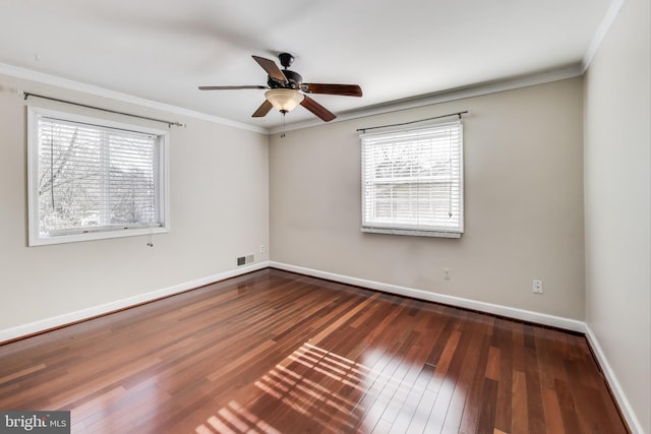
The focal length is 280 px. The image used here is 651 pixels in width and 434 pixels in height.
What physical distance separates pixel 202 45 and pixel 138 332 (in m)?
2.63

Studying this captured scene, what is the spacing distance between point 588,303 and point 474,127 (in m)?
1.96

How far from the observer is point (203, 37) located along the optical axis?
209 centimetres

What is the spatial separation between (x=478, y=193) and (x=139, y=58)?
3.50 metres

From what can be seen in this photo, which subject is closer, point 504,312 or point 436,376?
point 436,376

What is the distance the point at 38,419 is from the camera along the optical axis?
1.62 metres

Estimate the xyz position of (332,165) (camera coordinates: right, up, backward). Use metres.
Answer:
(0.10, 0.78, -4.20)

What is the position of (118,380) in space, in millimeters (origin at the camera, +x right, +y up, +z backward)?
(-1447, -1145, -1953)

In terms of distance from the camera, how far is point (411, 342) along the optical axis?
97.3 inches

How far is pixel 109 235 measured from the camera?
3107 mm

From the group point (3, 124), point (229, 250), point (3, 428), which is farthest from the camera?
point (229, 250)

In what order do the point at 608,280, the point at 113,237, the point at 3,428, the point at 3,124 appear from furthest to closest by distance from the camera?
1. the point at 113,237
2. the point at 3,124
3. the point at 608,280
4. the point at 3,428

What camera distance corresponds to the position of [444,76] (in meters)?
2.79

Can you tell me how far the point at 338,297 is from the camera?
3.59 metres

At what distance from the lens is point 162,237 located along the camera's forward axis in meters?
3.58

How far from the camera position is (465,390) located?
184 cm

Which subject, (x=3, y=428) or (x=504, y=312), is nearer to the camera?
(x=3, y=428)

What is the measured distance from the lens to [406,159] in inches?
138

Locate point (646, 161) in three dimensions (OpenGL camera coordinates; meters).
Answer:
(1.59, 0.28, -1.38)

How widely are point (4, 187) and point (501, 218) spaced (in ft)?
15.5

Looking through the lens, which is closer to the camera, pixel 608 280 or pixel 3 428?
pixel 3 428

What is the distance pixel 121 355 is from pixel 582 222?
164 inches

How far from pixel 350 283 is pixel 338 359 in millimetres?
1881
